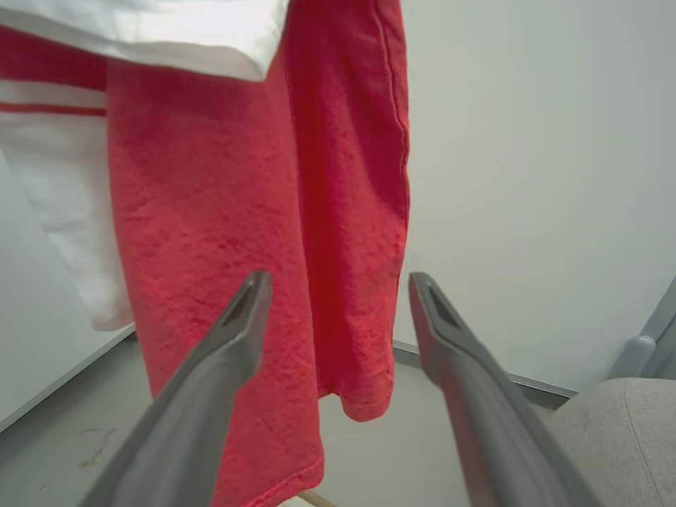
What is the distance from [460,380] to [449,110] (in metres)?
0.532

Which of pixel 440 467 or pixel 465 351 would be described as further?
pixel 440 467

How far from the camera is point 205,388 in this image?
7.0cm

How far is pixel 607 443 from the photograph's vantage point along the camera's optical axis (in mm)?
315

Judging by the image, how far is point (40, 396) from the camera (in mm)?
548

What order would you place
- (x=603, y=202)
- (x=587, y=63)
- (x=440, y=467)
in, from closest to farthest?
1. (x=587, y=63)
2. (x=603, y=202)
3. (x=440, y=467)

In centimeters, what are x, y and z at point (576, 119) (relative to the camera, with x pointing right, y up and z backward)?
(33.3, 18.7, -48.1)

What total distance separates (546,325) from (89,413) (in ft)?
2.797

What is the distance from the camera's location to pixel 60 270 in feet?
1.760

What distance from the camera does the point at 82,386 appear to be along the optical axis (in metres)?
0.664

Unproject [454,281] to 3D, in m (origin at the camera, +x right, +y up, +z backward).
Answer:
(0.214, -0.052, -0.640)

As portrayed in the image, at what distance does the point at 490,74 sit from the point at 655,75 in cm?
20.2

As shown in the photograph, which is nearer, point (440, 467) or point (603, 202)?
point (603, 202)

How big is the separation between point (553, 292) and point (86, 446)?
2.758ft

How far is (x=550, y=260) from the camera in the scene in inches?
22.49

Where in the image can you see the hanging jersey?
(243,232)

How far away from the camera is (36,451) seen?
54.4cm

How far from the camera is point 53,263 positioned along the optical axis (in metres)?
0.523
